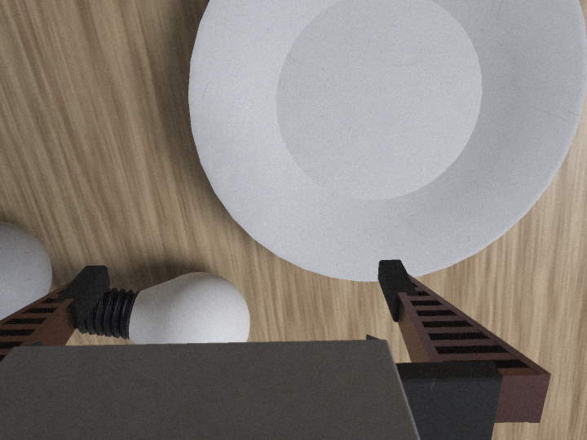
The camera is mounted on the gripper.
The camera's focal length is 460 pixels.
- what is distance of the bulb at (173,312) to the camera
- Depth: 21.8 cm.
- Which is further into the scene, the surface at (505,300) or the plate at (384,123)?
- The surface at (505,300) is deeper.
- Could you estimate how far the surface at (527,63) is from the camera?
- 20.6 cm or so.
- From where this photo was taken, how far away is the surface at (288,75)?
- The surface at (288,75) sits about 21.6 cm away.
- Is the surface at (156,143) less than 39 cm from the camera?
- Yep
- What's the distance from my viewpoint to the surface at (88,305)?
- Roughly 14.3 cm from the viewpoint.
